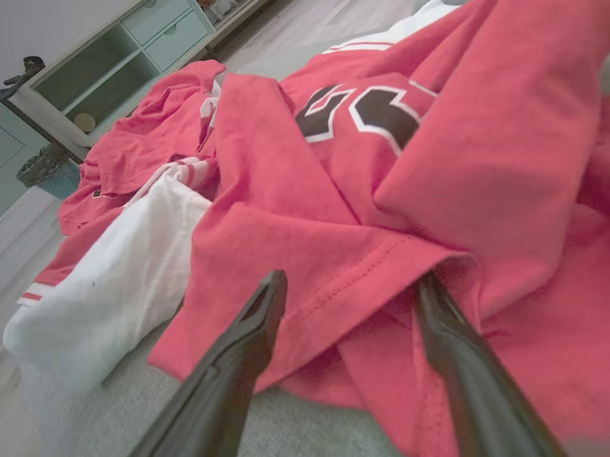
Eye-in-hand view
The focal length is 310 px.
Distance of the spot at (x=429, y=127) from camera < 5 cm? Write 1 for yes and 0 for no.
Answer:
0
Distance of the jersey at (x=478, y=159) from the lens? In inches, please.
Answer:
2.8 in
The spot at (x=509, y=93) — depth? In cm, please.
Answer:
7.2 cm
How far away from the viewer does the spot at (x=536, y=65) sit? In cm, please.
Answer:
7.1 cm
